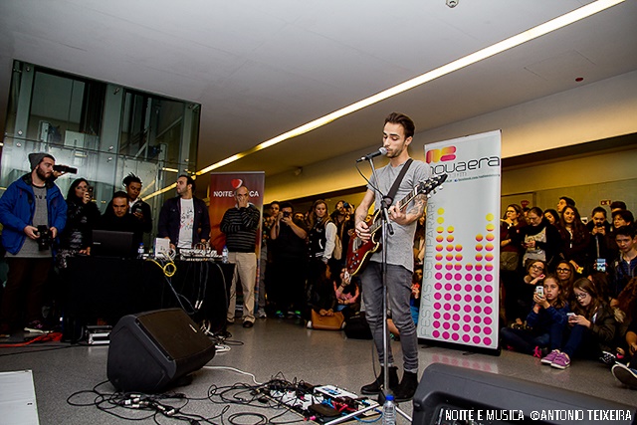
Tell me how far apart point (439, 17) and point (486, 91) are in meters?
1.82

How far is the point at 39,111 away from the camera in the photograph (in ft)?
15.7

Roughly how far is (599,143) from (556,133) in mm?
463

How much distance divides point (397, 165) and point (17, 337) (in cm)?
363

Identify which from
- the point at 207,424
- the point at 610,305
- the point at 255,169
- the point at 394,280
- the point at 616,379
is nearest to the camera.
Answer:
the point at 207,424

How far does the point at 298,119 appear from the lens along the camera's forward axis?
6316 mm

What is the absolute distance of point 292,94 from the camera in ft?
17.6

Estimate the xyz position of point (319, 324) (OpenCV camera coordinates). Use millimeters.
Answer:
(18, 1347, 5113)

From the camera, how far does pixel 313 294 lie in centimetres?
578

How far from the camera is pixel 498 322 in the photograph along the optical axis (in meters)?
3.90

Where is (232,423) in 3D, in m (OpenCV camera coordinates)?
(-0.38, 0.93, 1.89)

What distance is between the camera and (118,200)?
4527 mm

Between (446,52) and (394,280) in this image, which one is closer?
(394,280)

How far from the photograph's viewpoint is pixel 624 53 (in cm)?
418

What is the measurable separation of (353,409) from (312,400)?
10.0 inches

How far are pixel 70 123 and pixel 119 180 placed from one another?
0.83 metres

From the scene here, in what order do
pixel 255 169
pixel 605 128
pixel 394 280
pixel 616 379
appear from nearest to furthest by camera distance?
pixel 394 280, pixel 616 379, pixel 605 128, pixel 255 169

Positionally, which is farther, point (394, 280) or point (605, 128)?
point (605, 128)

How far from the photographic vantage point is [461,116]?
599 cm

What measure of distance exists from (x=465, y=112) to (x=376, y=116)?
1.20 meters

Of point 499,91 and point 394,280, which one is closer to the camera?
point 394,280

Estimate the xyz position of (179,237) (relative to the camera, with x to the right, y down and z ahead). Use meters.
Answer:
(-1.53, 0.27, 4.71)

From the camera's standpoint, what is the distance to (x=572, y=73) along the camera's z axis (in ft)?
15.1
